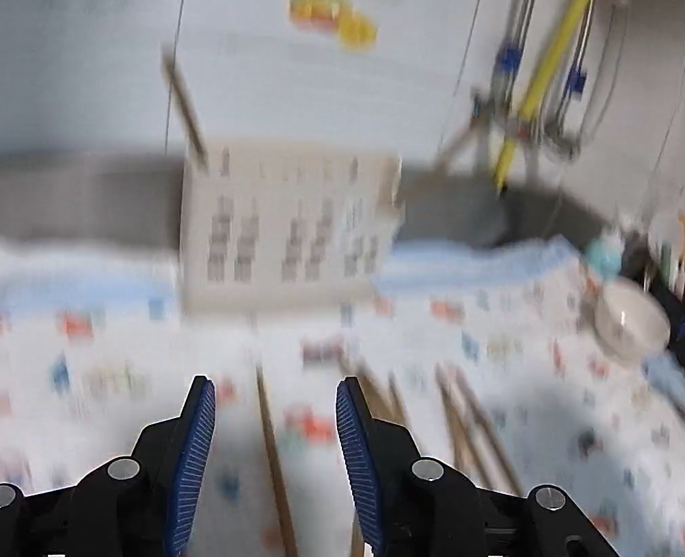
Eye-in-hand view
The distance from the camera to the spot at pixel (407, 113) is 47 cm.
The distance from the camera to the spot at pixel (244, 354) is 33 cm.
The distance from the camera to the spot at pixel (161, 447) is 8 cm.
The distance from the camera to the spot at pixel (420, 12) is 39 cm.
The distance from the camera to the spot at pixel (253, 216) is 31 cm.
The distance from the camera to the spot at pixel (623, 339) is 46 cm.
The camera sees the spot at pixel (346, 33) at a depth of 37 cm.
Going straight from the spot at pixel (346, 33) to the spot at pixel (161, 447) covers 41 cm.
